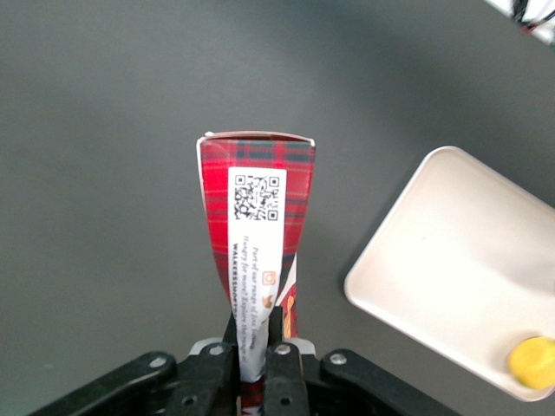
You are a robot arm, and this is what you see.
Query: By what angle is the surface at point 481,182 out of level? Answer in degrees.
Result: 2
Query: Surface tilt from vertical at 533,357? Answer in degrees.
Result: 20
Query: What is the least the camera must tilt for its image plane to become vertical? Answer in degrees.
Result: 81
